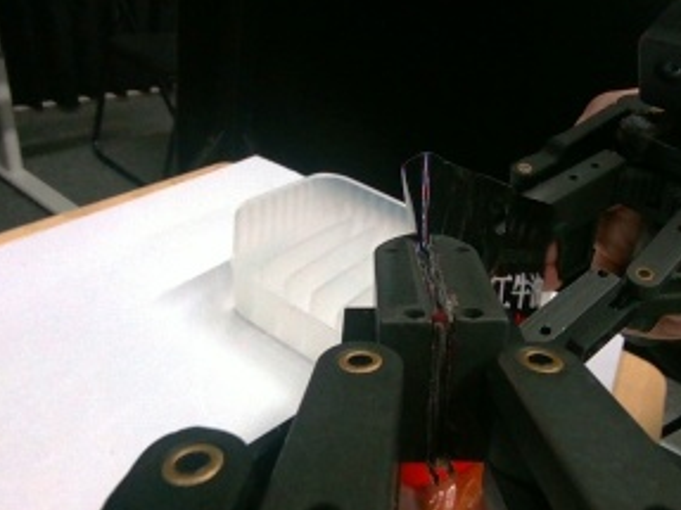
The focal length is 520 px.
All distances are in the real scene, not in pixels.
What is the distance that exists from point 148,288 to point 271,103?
2.962ft

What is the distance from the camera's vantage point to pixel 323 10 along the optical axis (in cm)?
108.2

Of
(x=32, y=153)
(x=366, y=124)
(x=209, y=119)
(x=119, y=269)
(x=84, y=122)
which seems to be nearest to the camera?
(x=119, y=269)

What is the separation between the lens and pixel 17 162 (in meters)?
1.69

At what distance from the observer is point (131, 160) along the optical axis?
1948mm

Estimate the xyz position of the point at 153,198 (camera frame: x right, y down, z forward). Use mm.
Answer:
(-199, -61, 565)

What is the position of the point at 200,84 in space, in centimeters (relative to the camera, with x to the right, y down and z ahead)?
(-37.0, -45.4, 140.2)

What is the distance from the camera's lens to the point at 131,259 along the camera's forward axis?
47.2cm

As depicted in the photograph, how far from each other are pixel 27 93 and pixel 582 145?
241.2cm

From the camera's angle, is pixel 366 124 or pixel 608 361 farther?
pixel 366 124

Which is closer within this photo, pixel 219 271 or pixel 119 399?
pixel 119 399

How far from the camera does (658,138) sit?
178mm

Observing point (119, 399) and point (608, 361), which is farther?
point (608, 361)

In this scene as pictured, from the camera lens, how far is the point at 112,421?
33.2 cm

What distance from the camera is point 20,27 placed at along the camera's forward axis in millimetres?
1995

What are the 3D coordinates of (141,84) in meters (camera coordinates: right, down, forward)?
(-0.926, -0.797, 2.473)

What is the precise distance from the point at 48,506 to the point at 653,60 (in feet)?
1.15

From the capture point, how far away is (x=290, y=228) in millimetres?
459

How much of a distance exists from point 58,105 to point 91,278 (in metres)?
2.13

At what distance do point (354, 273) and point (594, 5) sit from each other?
26.84 inches

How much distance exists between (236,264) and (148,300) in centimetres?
8.3

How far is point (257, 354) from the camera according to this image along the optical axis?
0.40 meters

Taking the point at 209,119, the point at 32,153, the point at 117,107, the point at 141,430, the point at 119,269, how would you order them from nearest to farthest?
the point at 141,430 → the point at 119,269 → the point at 209,119 → the point at 32,153 → the point at 117,107
